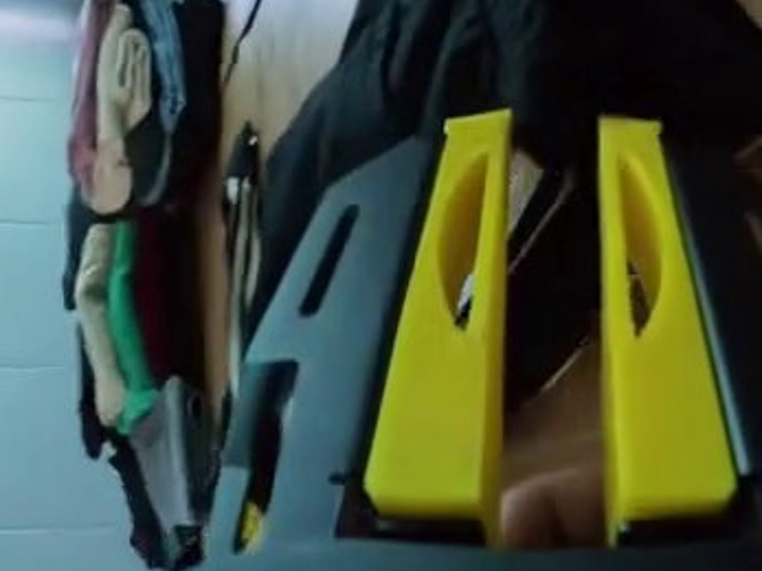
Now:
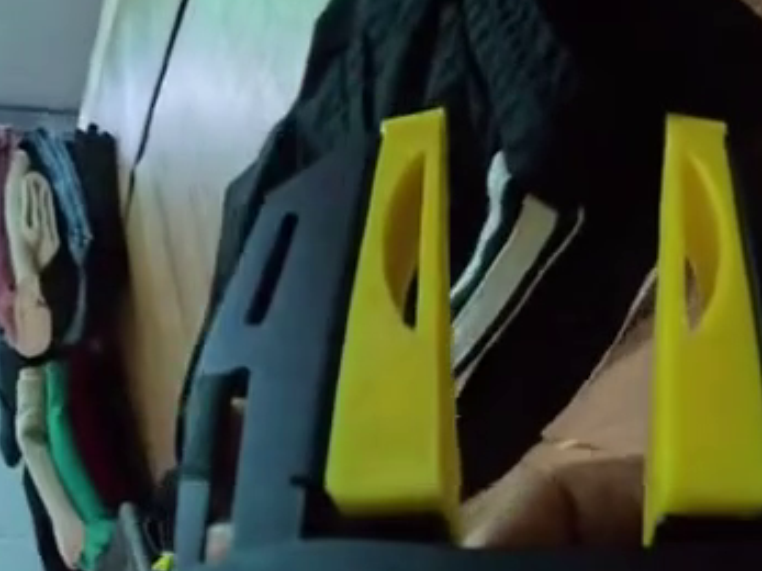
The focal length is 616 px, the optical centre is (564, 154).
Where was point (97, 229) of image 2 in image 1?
[192, 95]
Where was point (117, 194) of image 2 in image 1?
[219, 62]
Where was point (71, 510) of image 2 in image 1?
[117, 374]
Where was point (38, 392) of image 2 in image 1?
[105, 250]
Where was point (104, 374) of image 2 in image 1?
[175, 239]
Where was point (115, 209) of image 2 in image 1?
[214, 77]
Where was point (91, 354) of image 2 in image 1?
[165, 217]
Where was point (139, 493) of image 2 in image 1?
[189, 367]
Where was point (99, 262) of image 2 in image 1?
[189, 129]
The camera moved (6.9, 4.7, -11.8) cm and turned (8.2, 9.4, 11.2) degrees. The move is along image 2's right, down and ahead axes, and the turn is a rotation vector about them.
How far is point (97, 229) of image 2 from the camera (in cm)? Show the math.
Match in image 1: (192, 95)
Lens distortion: too large to triangulate
Estimated depth ≈ 127.5 cm
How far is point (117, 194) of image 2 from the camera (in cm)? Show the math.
Match in image 1: (219, 62)
Lens distortion: too large to triangulate
Estimated depth ≈ 139.3 cm
